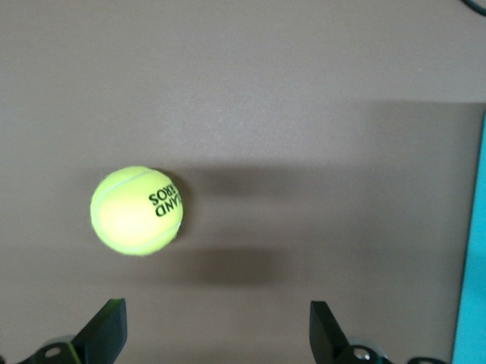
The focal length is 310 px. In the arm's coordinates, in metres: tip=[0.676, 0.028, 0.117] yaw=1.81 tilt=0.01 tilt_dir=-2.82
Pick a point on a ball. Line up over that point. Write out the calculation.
Ball: pixel (136, 211)
Going straight down, the gripper lands at: (228, 247)
Offset right in the picture: about -0.057 m
Offset up in the picture: about 0.046 m
Picture right, in the arm's axes = (cos(yaw), sin(yaw)) = (cos(1.81), sin(1.81)) = (-0.237, 0.972)
Picture up, in the arm's axes = (-sin(yaw), cos(yaw)) = (-0.972, -0.237)
Move = offset right * picture right + offset up * picture up = -0.057 * (-0.237, 0.972) + 0.046 * (-0.972, -0.237) = (-0.031, -0.066) m
Target = tip + move = (0.676, 0.028) + (-0.031, -0.066) = (0.645, -0.038) m
Distance to move = sqrt((-0.031)^2 + (-0.066)^2) = 0.073 m
Lined up already (within 0.02 m)? 0.073 >= 0.02, so no
